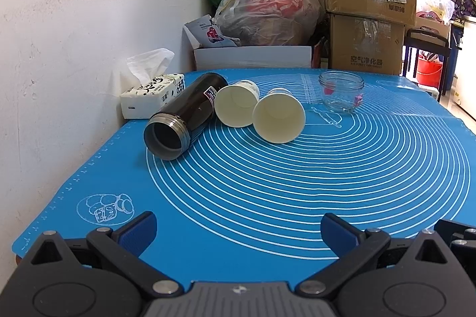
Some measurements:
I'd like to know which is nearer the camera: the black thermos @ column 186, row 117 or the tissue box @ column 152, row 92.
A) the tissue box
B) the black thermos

B) the black thermos

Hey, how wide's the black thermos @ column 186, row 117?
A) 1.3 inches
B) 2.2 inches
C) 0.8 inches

B) 2.2 inches

